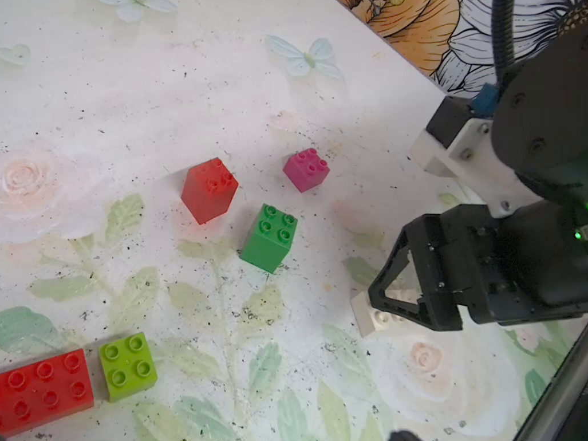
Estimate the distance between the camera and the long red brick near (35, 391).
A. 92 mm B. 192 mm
B. 192 mm
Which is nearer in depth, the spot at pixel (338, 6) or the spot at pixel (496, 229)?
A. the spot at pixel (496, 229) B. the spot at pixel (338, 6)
A. the spot at pixel (496, 229)
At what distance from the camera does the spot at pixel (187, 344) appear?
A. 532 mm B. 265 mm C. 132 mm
B. 265 mm
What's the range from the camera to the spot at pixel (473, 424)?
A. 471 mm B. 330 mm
B. 330 mm
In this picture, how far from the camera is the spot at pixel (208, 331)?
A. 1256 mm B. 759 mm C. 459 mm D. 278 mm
D. 278 mm
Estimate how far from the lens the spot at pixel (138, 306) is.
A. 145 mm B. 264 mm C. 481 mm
B. 264 mm
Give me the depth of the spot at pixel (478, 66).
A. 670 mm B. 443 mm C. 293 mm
A. 670 mm
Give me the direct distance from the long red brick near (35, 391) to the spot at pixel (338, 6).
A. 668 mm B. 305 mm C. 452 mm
A. 668 mm
